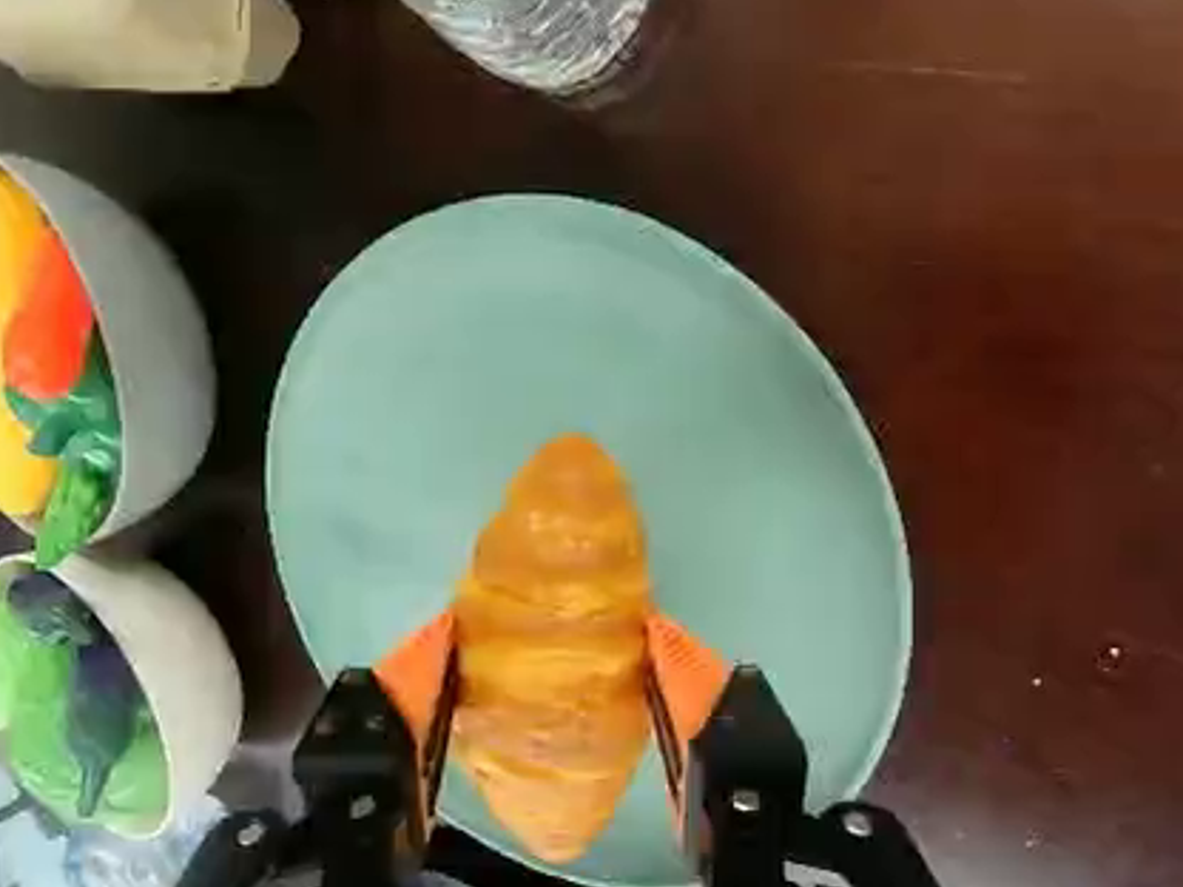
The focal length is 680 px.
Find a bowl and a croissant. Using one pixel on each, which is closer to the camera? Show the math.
Bowl: pixel (177, 655), depth ≈ 32.2 cm
Croissant: pixel (553, 604), depth ≈ 17.2 cm
Depths: 17.2 < 32.2
Closer to the camera: croissant
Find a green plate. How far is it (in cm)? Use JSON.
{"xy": [518, 319], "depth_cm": 21.7}
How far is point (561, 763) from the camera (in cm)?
18.1
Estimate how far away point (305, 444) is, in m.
0.276
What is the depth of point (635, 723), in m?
0.179
